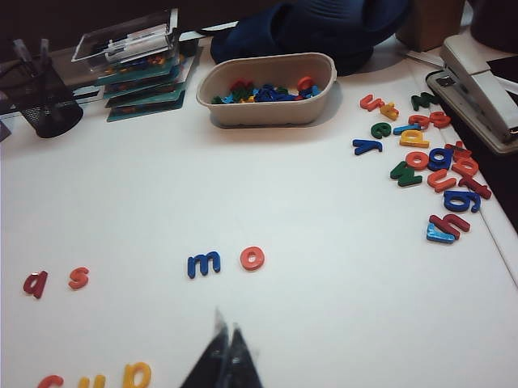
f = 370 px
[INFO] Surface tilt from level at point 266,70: 82 deg
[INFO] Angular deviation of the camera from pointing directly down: 43 deg
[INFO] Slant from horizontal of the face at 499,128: 89 deg
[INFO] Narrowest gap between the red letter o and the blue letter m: 2.2 centimeters
